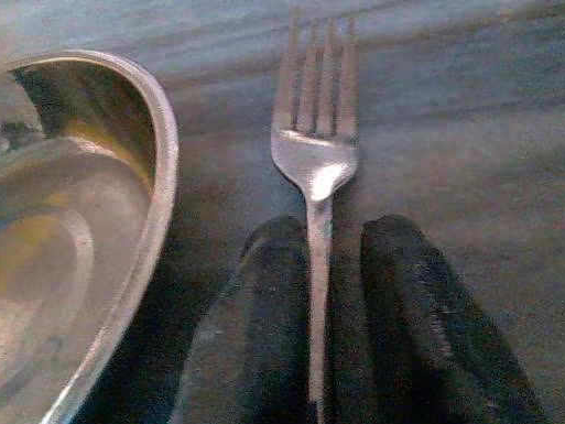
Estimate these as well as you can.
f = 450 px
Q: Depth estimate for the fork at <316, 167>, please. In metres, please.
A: I'd estimate 0.116 metres.
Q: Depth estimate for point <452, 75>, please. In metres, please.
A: I'd estimate 0.124 metres.
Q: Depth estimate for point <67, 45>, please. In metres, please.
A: I'd estimate 0.221 metres.
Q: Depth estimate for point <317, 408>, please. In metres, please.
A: I'd estimate 0.079 metres.
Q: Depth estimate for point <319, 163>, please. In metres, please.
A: I'd estimate 0.117 metres.
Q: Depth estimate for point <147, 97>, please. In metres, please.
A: I'd estimate 0.109 metres.
